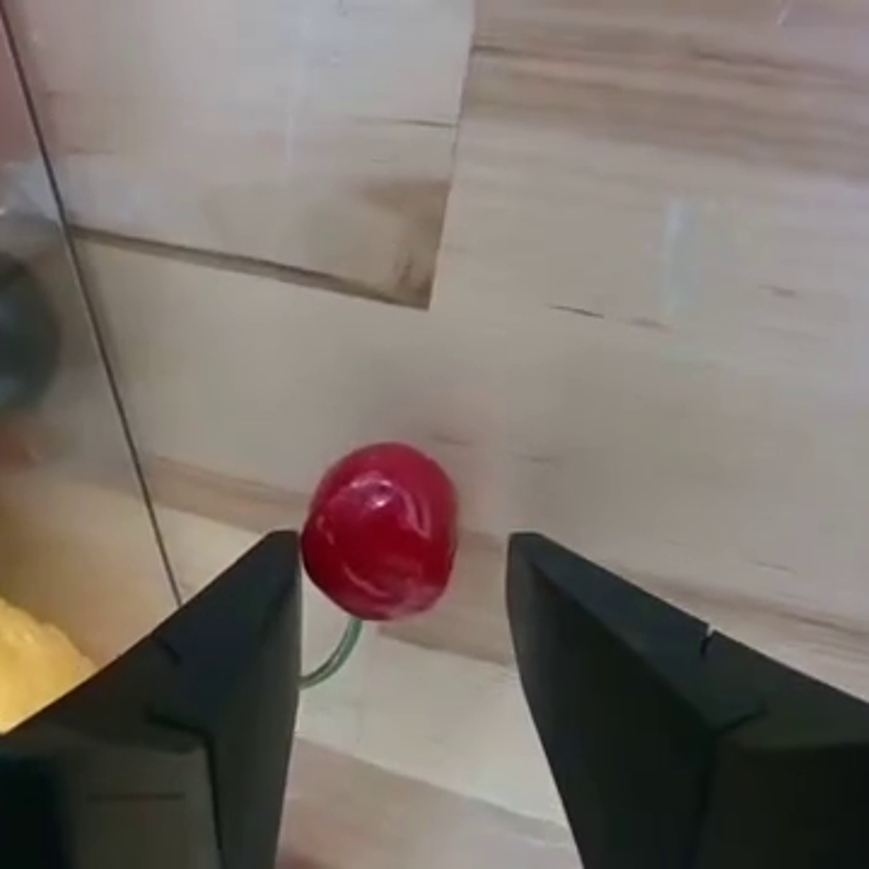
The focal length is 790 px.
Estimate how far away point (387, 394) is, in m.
0.11
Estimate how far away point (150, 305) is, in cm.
12.0
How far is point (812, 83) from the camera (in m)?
0.08
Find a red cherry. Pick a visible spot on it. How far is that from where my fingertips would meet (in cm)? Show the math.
Where the fingertips would meet: pixel (426, 568), depth ≈ 10.9 cm
Red cherry: pixel (382, 532), depth ≈ 10.4 cm
Forward = object depth − fingertip depth = 10.4 − 10.9 = -0.5 cm
Right of the fingertips ≈ -0.6 cm
Down from the fingertips ≈ -0.6 cm
Straight-line distance = √(forward² + right² + down²) = √((-0.5)² + (-0.6)² + (-0.6)²) = 1.0 cm
